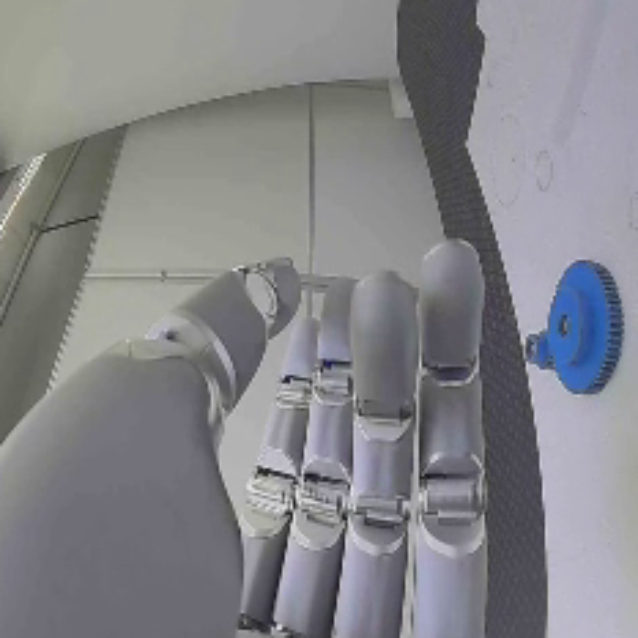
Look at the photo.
* **point 108,245 or point 184,157 farther away:** point 184,157
* **lens-to-point 340,56 distance:** 1.33 metres
* **closer one (point 15,291, point 110,80):** point 110,80
